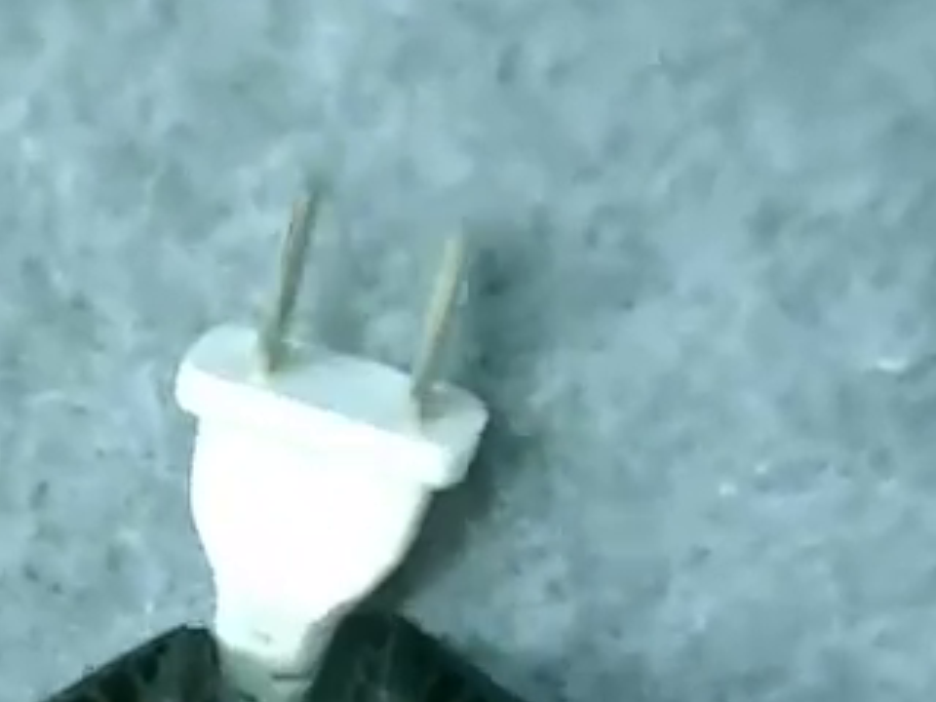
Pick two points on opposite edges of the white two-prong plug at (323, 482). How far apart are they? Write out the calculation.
Physical size ≈ 2.2 cm
Edges: (176, 388), (412, 540)
Size in pixels = √((412 - 176)² + (540 - 388)²) = 281 px
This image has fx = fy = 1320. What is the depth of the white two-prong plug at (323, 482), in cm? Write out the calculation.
Distance from the camera = focal length × physical size / size in pixels = 1320 × 2.2 / 281 = 10.3 cm
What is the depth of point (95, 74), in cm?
10.8
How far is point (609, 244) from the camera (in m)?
0.104
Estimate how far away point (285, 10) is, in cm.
10.3
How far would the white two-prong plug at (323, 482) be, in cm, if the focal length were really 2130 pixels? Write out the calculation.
Distance from the camera = focal length × physical size / size in pixels = 2130 × 2.2 / 281 = 16.7 cm
